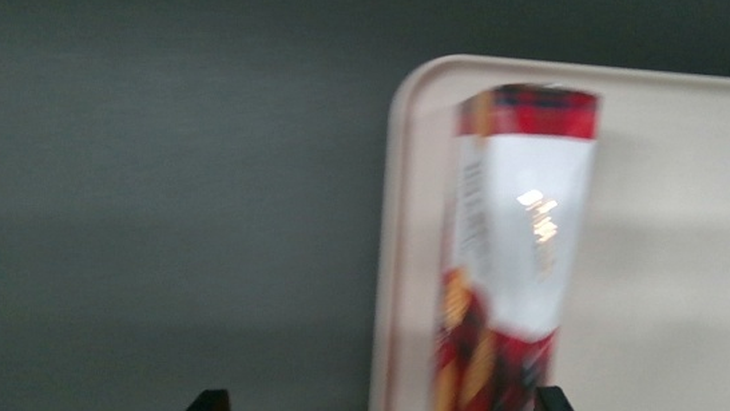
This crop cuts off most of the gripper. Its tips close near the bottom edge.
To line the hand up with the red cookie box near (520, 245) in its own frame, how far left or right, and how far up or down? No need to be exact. The gripper should go 5 cm right and 4 cm up.
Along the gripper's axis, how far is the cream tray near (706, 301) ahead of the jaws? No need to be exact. Still 14 cm.
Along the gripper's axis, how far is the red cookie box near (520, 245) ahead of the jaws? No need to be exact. Still 2 cm.
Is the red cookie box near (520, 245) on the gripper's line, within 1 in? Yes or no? No.
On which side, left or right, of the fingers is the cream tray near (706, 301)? From what I can see, right.
